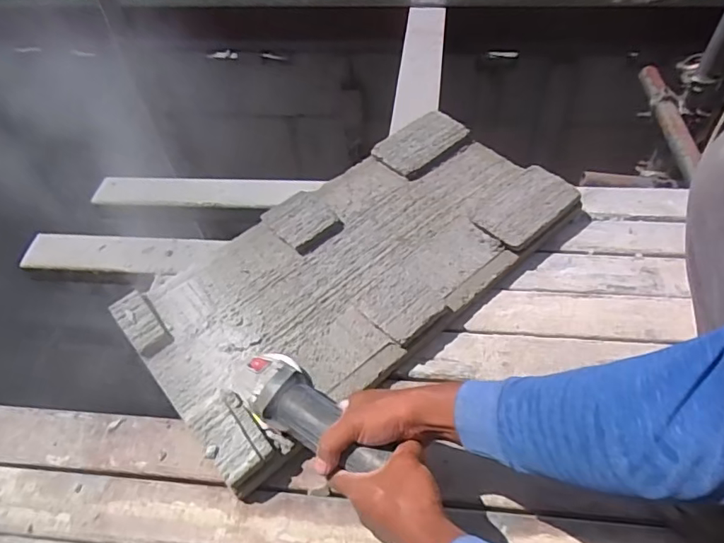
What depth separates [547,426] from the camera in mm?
418

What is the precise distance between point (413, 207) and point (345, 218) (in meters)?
0.119

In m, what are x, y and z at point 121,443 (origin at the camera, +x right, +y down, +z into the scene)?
(-0.323, 0.231, 0.691)

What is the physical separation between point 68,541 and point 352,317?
0.446 metres

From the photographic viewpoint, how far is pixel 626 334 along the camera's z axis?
0.745 meters

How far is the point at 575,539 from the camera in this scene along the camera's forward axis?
0.585 metres

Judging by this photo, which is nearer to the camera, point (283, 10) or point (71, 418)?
point (71, 418)

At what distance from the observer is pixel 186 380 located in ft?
2.321

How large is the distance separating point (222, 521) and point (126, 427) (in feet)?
0.643

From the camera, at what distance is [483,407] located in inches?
18.54

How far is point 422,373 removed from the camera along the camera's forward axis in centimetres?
72.6

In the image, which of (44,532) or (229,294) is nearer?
(44,532)

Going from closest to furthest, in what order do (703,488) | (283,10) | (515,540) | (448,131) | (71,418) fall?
(703,488) → (515,540) → (71,418) → (448,131) → (283,10)

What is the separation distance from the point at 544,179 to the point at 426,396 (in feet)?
1.697

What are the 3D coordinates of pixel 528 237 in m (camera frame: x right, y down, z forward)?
(0.259, -0.052, 0.802)

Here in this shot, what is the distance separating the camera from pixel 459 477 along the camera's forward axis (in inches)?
24.89

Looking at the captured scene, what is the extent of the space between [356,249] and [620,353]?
0.418 m

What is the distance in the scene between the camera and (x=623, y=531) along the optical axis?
1.919ft

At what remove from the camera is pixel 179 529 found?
2.016ft

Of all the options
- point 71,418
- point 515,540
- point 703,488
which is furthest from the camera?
point 71,418

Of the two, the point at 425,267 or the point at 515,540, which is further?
the point at 425,267

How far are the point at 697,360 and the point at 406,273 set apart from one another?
46.6 cm

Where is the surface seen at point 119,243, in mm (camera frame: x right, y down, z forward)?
(-431, -50, 919)
